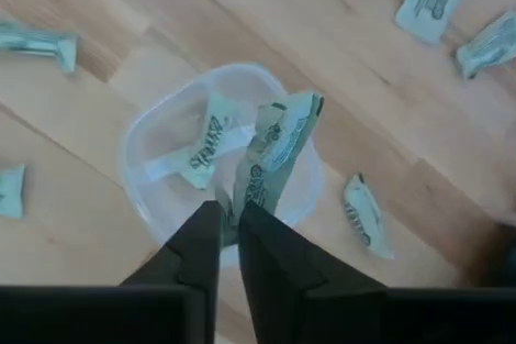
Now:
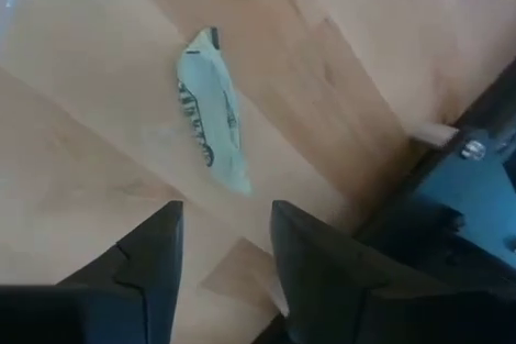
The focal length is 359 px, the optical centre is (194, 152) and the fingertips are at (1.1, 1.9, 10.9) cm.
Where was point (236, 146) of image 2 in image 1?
[381, 234]
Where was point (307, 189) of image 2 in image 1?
[427, 259]
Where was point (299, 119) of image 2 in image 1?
[414, 216]
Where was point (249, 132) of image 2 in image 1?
[387, 226]
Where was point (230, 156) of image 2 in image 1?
[379, 239]
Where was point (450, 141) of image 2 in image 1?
out of view
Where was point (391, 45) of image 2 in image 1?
[466, 167]
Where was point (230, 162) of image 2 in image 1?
[380, 242]
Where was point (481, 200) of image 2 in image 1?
out of view
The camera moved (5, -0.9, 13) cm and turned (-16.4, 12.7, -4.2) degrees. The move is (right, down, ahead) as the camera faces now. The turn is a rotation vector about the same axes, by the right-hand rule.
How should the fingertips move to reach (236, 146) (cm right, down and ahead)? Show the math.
Match in image 1: (381, 234)
Lens distortion: small
Without the rotation = (381, 234) rotated by (16.4, -12.7, 4.2) degrees = (283, 136)
Disparity in x = 283 − 236 = 47 px
Pixels from centre = 283 − 194 = 89 px
Depth = (focal length × move right − pixels from centre × move ahead) / disparity = (359 × 5 − 89 × 13) / 47 = (1795 − 1157) / 47 = 638 / 47 = 13.6 cm
Right of the camera = (x − centre x) × depth / focal length = (236 − 194) × 13.6 / 359 = 1.6 cm
Down from the camera = (y − centre y) × depth / focal length = (146 − 152) × 13.6 / 359 = -0.2 cm
Offset = (right, down, depth) − fingertips = (1.6, -0.2, 13.6) − (1.1, 1.9, 10.9) = (0.5, -2.1, 2.7) cm
Between the fingers? no
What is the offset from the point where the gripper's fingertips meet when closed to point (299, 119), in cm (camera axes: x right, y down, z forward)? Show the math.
Match in image 1: (414, 216)
Lens distortion: small, but the parallax is too slight for a reliable depth
Depth by eye ≈ 14.7 cm
Right of the camera = (x − centre x) × depth / focal length = (299 − 194) × 14.7 / 359 = 4.3 cm
Down from the camera = (y − centre y) × depth / focal length = (119 − 152) × 14.7 / 359 = -1.4 cm
Offset = (right, down, depth) − fingertips = (4.3, -1.4, 14.7) − (1.1, 1.9, 10.9) = (3.2, -3.3, 3.8) cm
Between the fingers? no
